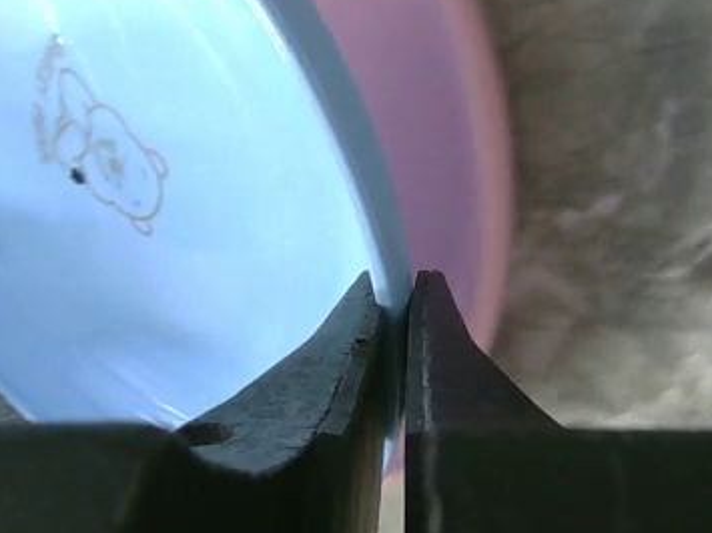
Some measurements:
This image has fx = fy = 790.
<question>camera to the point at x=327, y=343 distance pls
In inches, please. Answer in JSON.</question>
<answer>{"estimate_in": 4.2}</answer>
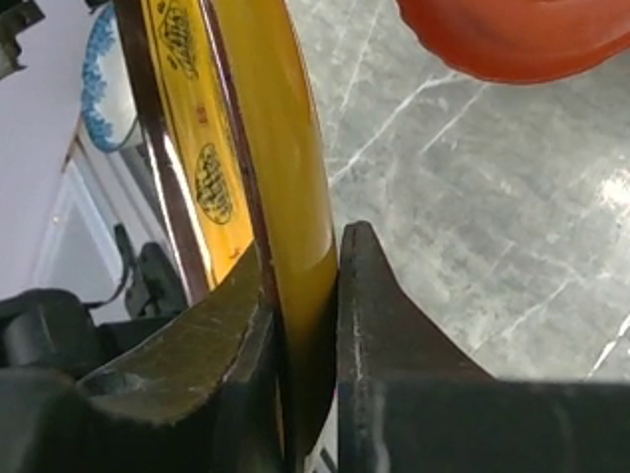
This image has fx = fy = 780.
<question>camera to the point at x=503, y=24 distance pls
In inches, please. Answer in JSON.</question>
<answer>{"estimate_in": 11.7}</answer>
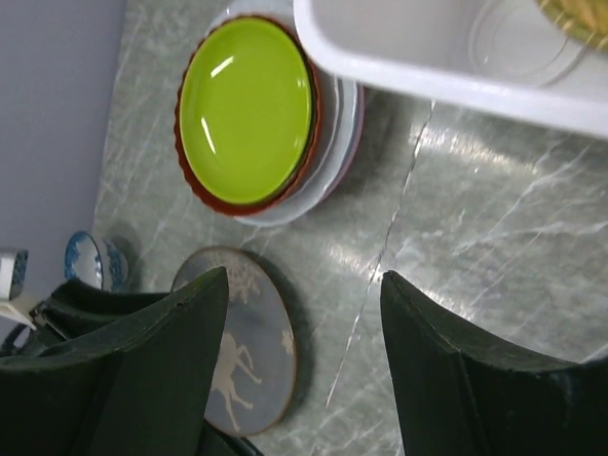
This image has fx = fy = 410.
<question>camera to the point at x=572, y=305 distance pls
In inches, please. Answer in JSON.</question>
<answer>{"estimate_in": 10.6}</answer>
